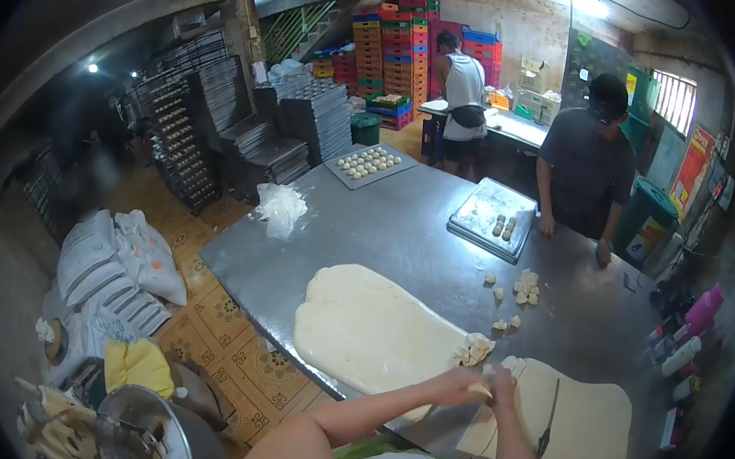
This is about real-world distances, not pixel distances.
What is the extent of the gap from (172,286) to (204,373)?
72.8 centimetres

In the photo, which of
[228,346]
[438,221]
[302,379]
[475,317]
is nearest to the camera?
[475,317]

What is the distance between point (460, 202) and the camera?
1.199 meters

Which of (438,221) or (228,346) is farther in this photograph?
(228,346)

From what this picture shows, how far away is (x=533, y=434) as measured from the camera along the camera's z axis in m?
0.461

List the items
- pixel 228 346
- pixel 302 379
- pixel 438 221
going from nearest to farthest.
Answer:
pixel 438 221
pixel 302 379
pixel 228 346

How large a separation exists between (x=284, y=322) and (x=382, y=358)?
350 millimetres

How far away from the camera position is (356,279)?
894 mm

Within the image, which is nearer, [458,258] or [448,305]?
[448,305]

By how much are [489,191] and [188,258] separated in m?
2.584

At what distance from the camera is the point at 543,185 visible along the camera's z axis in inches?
41.76

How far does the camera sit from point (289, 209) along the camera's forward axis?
1.161 m

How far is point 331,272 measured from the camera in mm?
918

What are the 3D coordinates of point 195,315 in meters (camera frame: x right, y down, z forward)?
(-1.344, 0.663, 1.668)

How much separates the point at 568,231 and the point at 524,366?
0.734 metres

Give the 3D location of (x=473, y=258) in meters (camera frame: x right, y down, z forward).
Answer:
(0.418, 0.113, 0.974)

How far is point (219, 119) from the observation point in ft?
6.575

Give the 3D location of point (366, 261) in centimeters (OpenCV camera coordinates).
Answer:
(-0.3, 11.9, 98.8)

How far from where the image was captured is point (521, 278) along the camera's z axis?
872 mm

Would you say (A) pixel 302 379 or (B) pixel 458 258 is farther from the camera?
(A) pixel 302 379

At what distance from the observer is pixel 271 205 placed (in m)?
1.137

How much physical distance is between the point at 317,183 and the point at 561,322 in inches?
50.83

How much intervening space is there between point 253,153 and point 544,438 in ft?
7.921
